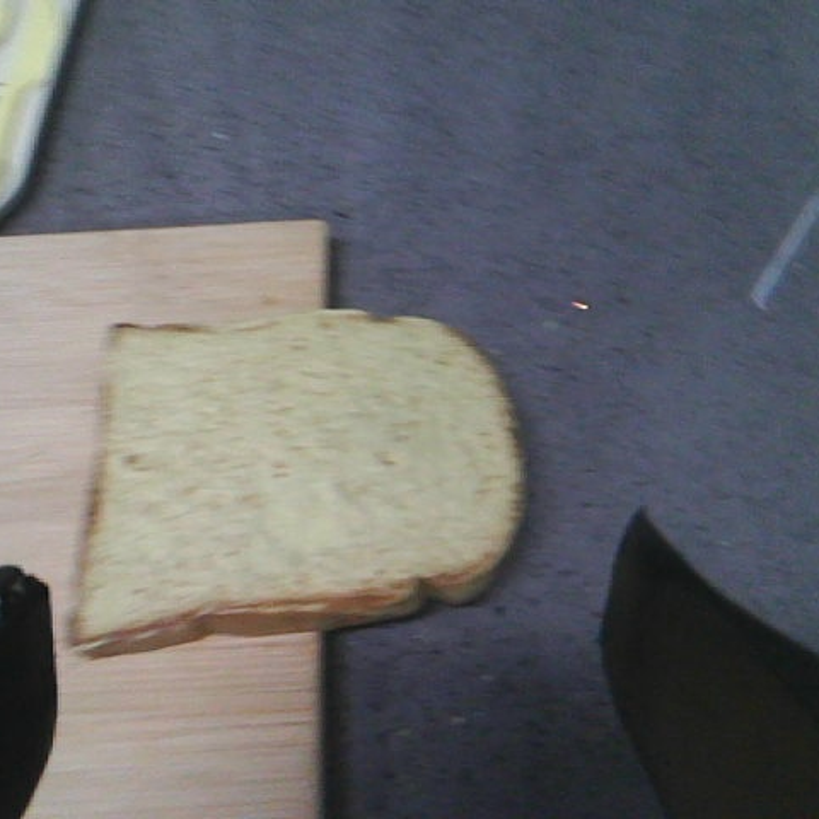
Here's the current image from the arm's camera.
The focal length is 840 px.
Q1. how far do the fingers have to go forward to get to the bread
A1. roughly 6.1 inches

